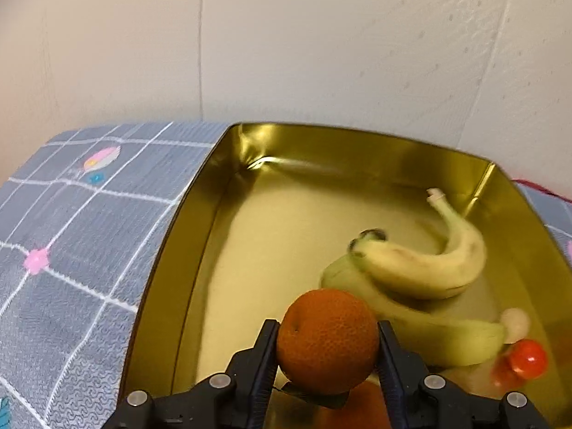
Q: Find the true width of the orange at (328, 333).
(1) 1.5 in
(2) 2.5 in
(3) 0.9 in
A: (1) 1.5 in
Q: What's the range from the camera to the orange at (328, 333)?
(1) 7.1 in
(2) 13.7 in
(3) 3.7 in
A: (3) 3.7 in
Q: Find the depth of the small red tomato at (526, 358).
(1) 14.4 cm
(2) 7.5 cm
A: (1) 14.4 cm
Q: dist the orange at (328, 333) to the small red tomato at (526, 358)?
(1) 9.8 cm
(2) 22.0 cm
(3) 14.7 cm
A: (3) 14.7 cm
